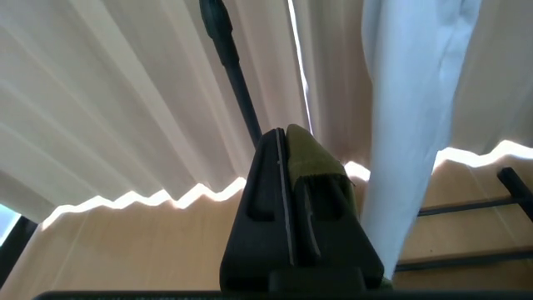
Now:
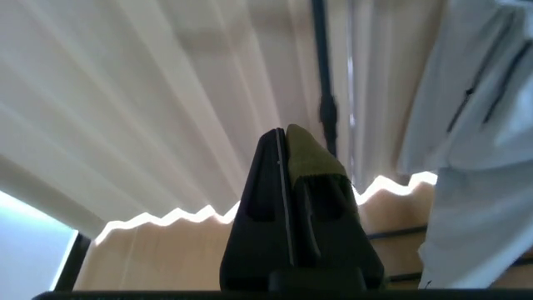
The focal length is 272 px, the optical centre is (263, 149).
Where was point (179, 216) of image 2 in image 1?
[134, 199]
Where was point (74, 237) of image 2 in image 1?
[15, 220]
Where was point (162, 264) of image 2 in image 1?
[109, 250]
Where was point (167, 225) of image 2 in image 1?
[121, 208]
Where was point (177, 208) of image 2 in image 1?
[131, 192]
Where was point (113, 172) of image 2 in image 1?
[46, 142]
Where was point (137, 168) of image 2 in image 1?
[72, 138]
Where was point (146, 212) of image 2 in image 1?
[98, 196]
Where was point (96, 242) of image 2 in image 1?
[42, 227]
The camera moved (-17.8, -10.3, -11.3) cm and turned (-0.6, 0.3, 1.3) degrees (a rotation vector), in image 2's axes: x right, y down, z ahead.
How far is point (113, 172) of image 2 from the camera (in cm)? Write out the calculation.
Same point in image 1: (46, 142)
Lens distortion: small
Without the rotation = (46, 142) rotated by (0.6, -0.3, -1.3) degrees = (43, 144)
Disparity in x = 43 - 113 = -70 px
Pixels from centre = 43 - 263 = -220 px
Depth = (focal length * move right - pixels from centre * move ahead) / disparity = (272 * (-17.8) - (-220) * (-11.3)) / (-70) = (-4841.6 - 2486) / (-70) = -7327.6 / (-70) = 104.7 cm
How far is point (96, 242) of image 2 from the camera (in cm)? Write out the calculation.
Same point in image 1: (42, 227)
Lens distortion: small
Without the rotation = (42, 227) rotated by (0.6, -0.3, -1.3) degrees = (42, 229)
Disparity in x = 42 - 96 = -54 px
Pixels from centre = 42 - 263 = -221 px
Depth = (focal length * move right - pixels from centre * move ahead) / disparity = (272 * (-17.8) - (-221) * (-11.3)) / (-54) = (-4841.6 - 2497.3) / (-54) = -7338.9 / (-54) = 135.9 cm
